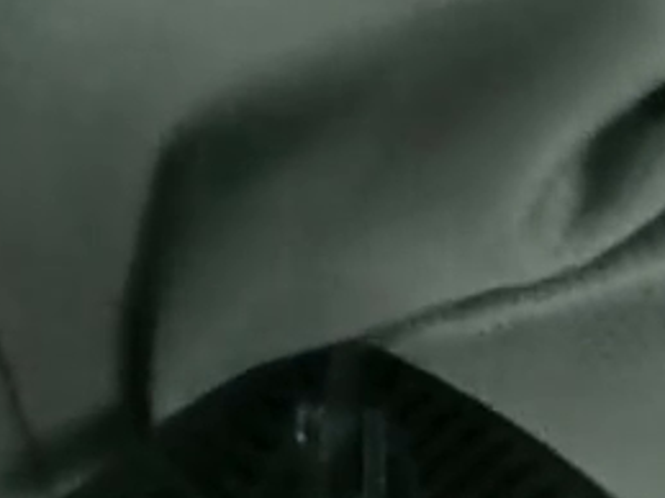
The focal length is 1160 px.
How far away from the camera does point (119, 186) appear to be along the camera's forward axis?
0.118 m

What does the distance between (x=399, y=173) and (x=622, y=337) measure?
0.031 metres

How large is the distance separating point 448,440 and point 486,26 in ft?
0.135

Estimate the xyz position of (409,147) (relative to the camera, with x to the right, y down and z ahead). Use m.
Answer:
(0.008, -0.011, 0.120)

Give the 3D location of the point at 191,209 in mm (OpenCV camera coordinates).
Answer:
(-15, -4, 121)

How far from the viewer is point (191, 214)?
122 mm

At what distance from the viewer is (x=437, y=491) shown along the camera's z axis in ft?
0.338

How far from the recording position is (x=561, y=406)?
5.11 inches

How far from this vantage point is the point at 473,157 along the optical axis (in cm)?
11.8

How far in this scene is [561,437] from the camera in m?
0.131

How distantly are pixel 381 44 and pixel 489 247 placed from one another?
24 mm

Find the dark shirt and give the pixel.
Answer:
(617,234)

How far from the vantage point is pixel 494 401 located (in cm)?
13.1

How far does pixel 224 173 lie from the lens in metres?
0.121
